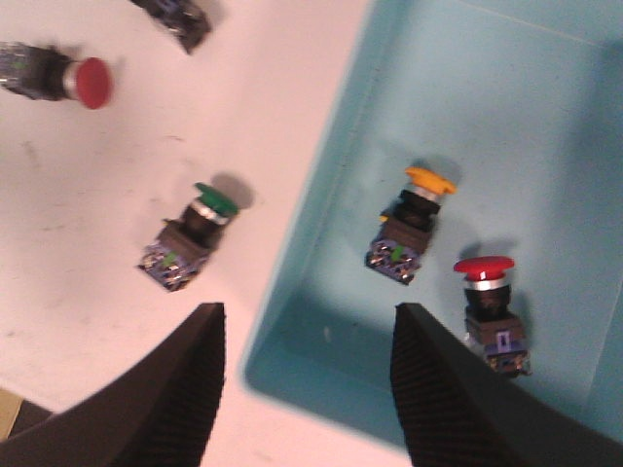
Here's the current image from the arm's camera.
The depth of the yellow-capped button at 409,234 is 322 mm.
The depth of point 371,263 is 328 mm.
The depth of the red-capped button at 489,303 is 310 mm.
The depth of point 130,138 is 377 mm.
